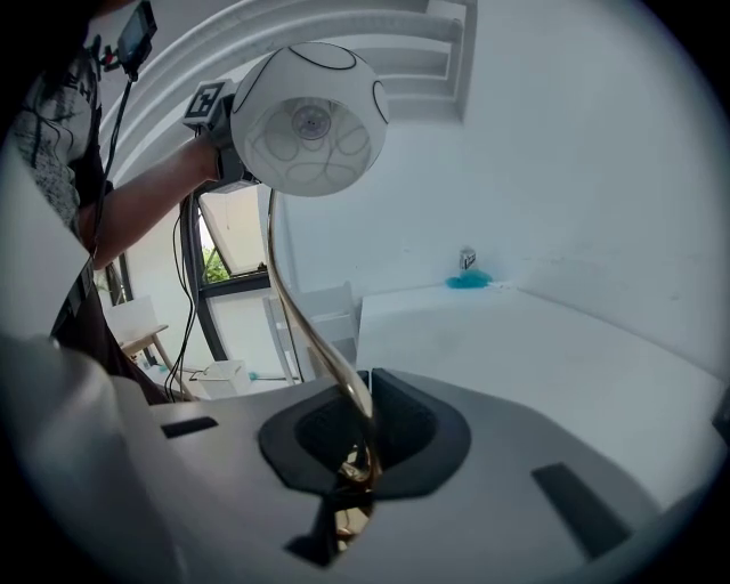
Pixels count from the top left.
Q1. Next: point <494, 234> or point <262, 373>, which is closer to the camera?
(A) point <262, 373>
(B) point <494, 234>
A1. (B)

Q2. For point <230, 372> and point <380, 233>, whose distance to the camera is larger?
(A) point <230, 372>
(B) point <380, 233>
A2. (A)

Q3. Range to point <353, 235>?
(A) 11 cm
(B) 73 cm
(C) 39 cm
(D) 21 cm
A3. (B)

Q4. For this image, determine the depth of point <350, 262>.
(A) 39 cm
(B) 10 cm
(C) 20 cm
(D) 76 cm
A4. (D)

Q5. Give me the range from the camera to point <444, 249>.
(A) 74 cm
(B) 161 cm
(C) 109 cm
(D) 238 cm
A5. (A)

